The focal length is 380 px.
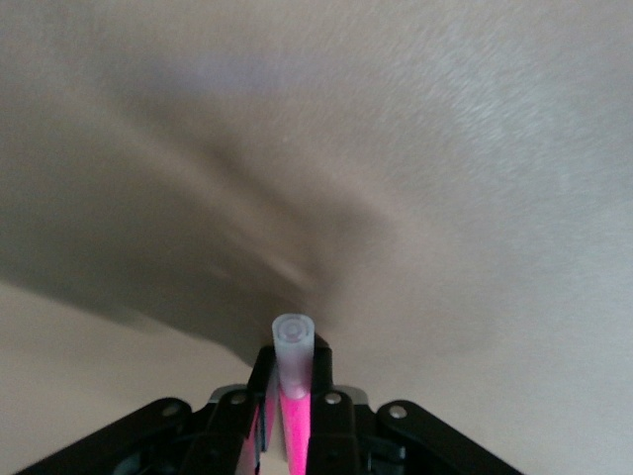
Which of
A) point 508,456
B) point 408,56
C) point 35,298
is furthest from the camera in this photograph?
point 508,456

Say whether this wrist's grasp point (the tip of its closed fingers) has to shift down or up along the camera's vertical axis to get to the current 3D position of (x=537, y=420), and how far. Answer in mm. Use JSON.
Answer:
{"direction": "down", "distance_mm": 27}

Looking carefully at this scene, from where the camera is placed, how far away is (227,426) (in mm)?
99

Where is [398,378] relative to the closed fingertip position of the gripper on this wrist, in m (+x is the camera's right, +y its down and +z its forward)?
(0.045, -0.002, 0.003)

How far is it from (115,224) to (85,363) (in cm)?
7.7

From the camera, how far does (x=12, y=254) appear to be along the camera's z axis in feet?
0.402

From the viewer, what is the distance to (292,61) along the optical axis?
8.9 cm

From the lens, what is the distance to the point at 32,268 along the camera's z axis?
0.414ft

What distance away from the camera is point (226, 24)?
0.277 ft

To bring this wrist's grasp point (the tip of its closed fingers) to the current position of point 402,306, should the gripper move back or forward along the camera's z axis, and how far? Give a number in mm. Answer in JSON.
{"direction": "back", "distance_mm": 24}

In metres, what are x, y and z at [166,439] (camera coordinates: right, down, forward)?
(-0.042, 0.054, 0.104)

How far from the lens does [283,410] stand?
0.542 feet

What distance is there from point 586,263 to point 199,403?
0.169m

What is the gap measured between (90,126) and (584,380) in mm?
213

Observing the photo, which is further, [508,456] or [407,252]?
[508,456]

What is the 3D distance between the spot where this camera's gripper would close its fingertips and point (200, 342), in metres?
0.045

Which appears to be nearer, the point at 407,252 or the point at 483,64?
the point at 483,64

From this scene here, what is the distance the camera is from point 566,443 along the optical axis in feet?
0.679

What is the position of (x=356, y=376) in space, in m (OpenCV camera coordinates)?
(0.016, 0.058, 0.166)

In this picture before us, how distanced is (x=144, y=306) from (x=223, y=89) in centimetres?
8.5

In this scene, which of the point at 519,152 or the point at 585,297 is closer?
the point at 519,152

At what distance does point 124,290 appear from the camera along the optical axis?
133 mm

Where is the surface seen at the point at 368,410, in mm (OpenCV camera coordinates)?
(16, 54, 123)

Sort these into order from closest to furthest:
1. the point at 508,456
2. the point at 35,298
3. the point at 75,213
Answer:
the point at 75,213, the point at 35,298, the point at 508,456

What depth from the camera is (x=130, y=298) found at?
0.135m

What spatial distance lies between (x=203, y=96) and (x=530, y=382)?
0.578ft

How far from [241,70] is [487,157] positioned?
68mm
